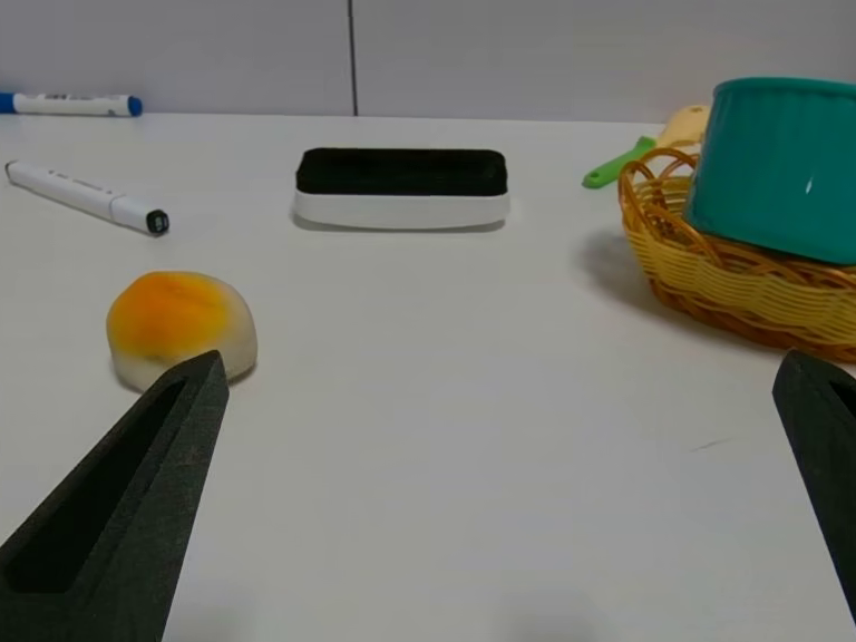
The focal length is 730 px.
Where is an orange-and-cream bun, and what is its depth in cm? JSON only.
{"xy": [180, 314], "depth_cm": 29.2}
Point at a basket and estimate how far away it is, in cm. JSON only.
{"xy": [854, 314], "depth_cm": 31.9}
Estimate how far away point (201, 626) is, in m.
0.226
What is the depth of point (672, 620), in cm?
23.0
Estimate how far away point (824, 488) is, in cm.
10.4
